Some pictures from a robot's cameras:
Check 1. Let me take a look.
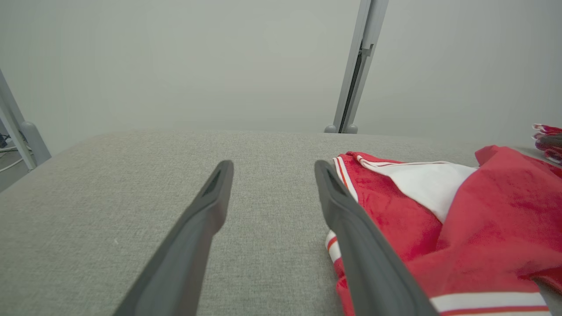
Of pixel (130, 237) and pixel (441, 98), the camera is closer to pixel (130, 237).
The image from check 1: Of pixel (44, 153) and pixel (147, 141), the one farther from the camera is pixel (44, 153).
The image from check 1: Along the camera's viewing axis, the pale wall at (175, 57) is 58cm out.
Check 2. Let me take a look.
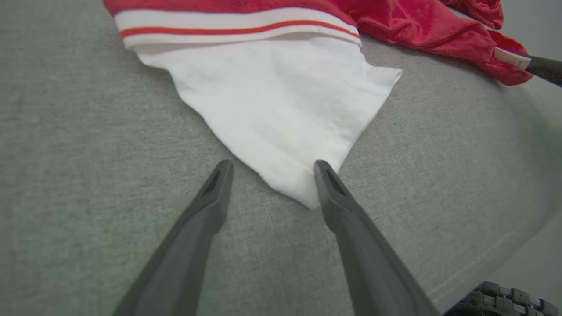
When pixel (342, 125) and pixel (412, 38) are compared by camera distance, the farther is pixel (412, 38).
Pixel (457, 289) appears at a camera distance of 11cm.
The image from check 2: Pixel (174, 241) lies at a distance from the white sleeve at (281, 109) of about 9cm.
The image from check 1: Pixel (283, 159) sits 31cm from the camera.
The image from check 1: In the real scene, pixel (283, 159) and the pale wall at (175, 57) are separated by 48cm, point to point.
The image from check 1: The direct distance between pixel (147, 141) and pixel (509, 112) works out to 119cm.
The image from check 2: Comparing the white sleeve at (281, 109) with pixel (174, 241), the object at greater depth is the white sleeve at (281, 109).
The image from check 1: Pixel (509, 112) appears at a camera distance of 79cm.
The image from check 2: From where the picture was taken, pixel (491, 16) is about 38cm away.
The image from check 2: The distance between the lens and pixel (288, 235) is 10cm.
